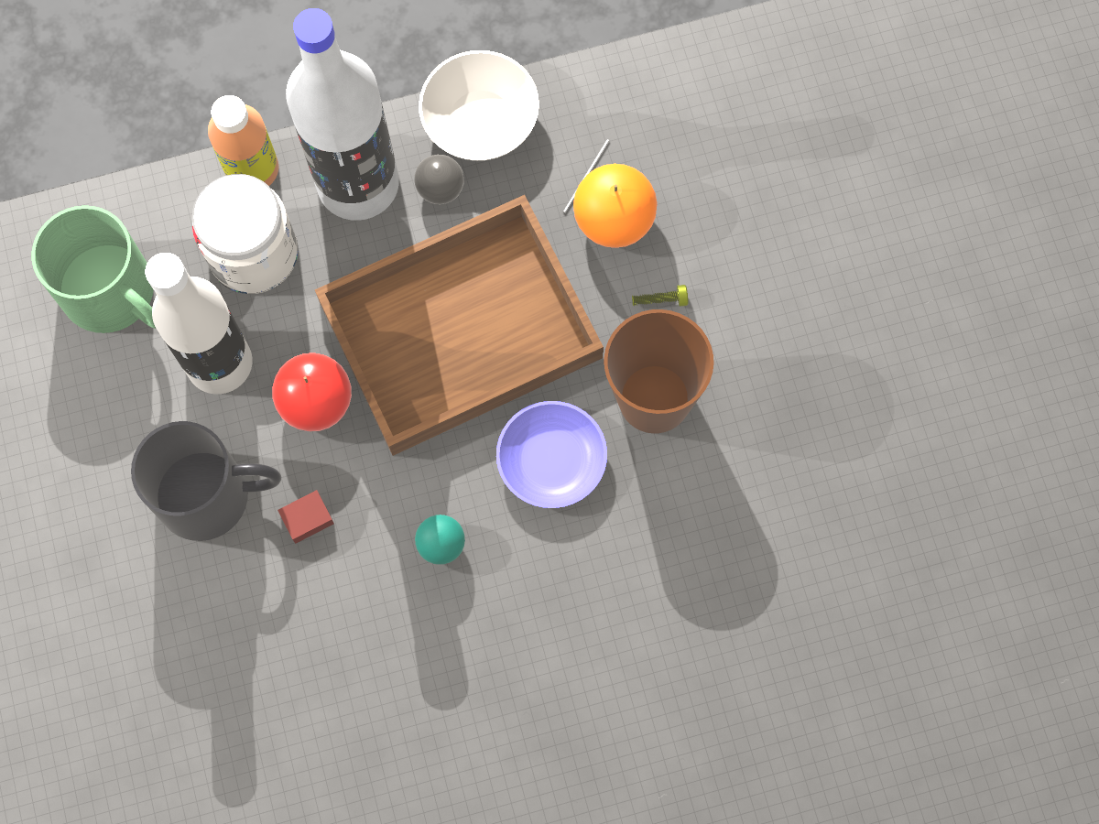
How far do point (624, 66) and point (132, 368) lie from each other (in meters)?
0.531

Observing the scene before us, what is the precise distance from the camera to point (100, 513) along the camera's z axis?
1682 millimetres

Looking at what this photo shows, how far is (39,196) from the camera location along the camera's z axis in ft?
5.804

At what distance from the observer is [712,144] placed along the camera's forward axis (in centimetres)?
177.1

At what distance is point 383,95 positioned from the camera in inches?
109.37

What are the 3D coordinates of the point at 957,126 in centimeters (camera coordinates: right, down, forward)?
(37.6, -26.3, 177.1)

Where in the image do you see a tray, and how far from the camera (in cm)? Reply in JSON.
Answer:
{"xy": [459, 324], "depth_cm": 172.2}

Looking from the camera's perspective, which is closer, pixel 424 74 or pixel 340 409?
pixel 340 409

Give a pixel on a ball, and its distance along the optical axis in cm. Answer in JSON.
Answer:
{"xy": [440, 539], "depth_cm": 162.6}

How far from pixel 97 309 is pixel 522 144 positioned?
0.414 meters

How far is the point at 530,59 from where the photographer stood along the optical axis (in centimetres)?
279.0

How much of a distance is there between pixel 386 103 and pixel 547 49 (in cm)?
104.4

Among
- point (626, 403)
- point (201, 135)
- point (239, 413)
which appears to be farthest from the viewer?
point (201, 135)

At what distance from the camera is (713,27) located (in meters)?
1.804

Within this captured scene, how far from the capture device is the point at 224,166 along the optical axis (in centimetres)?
172.2

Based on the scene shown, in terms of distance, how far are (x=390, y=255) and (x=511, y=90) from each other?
202 mm

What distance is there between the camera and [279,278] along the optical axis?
67.87 inches

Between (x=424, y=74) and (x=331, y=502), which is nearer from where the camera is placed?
(x=331, y=502)

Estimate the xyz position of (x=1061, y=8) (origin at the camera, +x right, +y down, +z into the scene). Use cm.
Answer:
(48.1, -37.8, 180.3)
